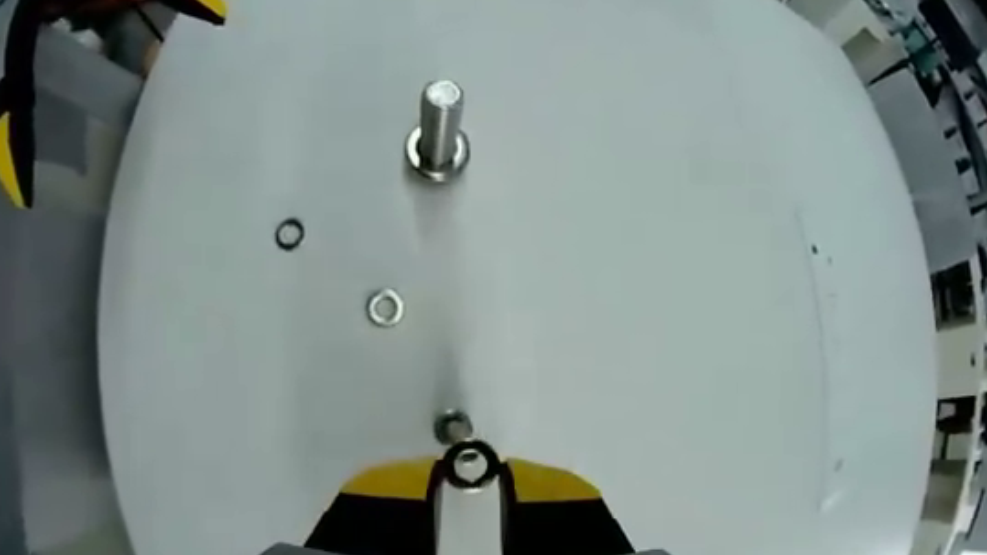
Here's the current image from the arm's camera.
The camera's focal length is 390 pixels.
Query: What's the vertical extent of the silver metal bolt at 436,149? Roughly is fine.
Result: 7 cm
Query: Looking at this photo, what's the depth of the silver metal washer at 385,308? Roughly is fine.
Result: 20 cm
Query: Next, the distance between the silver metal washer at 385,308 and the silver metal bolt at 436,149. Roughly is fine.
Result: 9 cm
